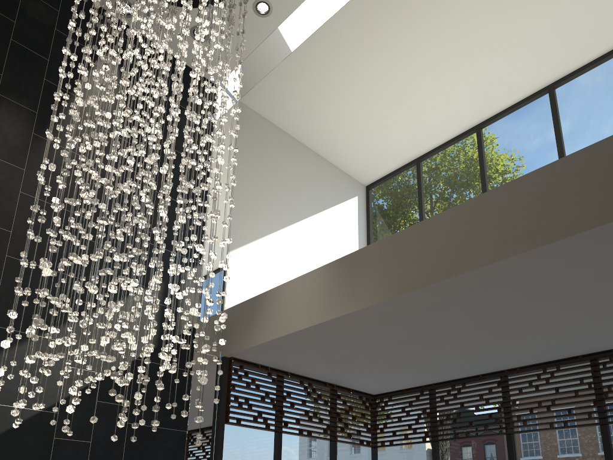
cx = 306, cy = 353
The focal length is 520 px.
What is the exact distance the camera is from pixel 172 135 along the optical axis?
10.4ft

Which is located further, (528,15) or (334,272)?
(528,15)

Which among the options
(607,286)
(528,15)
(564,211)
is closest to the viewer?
(564,211)

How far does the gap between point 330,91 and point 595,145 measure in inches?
149

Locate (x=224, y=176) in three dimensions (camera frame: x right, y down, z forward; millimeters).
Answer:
(-893, -1920, 5601)

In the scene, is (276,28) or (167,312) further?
(276,28)

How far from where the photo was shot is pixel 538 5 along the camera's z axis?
15.9ft

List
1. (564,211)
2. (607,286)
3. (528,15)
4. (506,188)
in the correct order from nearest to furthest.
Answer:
(564,211), (506,188), (607,286), (528,15)

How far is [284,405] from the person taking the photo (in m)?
5.38

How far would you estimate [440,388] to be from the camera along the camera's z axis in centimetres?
583

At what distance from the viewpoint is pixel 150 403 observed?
14.6ft

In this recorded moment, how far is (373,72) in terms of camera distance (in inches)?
221

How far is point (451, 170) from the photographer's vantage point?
648 centimetres

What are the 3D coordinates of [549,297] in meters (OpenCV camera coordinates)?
(1.68, -0.39, 3.57)

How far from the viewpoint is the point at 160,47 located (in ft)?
11.3

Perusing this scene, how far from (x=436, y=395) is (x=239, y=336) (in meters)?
2.43

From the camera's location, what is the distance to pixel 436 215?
11.5 feet

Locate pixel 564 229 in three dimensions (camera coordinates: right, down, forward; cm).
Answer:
(142, -68, 284)

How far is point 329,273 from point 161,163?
7.19ft

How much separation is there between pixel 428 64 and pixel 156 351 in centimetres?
413

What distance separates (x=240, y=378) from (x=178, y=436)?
85 centimetres

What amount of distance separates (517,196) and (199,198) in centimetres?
207
